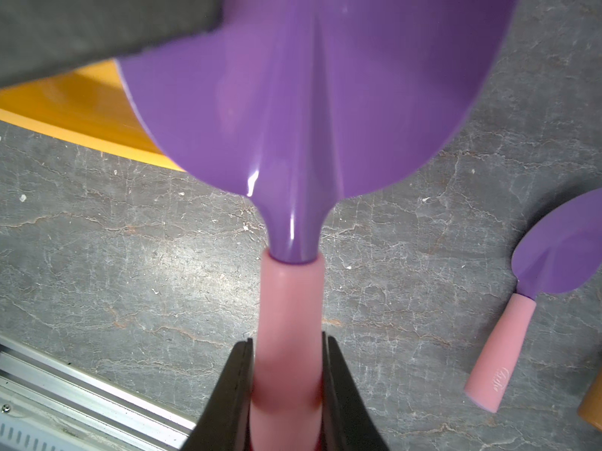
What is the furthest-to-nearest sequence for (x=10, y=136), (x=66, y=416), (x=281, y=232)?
(x=66, y=416)
(x=10, y=136)
(x=281, y=232)

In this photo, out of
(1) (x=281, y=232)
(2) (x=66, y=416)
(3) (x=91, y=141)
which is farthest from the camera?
(2) (x=66, y=416)

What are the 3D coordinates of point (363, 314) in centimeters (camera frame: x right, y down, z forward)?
(6.3, 8.5, 26.9)

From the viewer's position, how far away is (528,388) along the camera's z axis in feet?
0.938

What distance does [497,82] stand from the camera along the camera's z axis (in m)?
0.240

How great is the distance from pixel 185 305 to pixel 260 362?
0.744ft

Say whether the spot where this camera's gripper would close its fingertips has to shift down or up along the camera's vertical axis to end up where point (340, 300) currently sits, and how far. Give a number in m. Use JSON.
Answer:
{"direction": "down", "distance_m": 0.023}

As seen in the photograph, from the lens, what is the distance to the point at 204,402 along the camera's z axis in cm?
28.1

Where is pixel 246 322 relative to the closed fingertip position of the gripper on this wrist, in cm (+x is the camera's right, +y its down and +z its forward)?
(-5.2, 4.8, 17.2)

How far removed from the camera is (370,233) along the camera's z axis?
0.257 metres

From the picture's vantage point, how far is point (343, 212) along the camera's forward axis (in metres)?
0.253

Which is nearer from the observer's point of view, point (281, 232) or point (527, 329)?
point (281, 232)

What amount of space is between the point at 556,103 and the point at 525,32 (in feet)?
0.214

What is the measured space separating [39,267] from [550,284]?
1.717ft

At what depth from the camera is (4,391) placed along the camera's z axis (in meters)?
0.273

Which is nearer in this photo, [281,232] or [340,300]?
[281,232]

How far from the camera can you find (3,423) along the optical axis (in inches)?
11.00

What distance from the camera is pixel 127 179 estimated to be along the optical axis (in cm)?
24.3

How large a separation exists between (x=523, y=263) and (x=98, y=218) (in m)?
0.424

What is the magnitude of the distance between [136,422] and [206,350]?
126 mm

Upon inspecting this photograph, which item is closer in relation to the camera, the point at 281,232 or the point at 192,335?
the point at 281,232

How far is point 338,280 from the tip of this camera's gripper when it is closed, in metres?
0.173

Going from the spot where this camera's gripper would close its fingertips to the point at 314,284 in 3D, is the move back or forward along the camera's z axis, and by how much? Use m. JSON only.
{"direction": "back", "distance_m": 0.025}

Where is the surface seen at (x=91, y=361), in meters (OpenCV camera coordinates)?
(-0.239, 0.145, 0.271)

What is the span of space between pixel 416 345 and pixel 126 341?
313 millimetres

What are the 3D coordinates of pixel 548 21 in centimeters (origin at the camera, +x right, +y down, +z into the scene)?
(21.2, -16.4, 23.3)

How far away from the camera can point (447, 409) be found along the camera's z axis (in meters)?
0.288
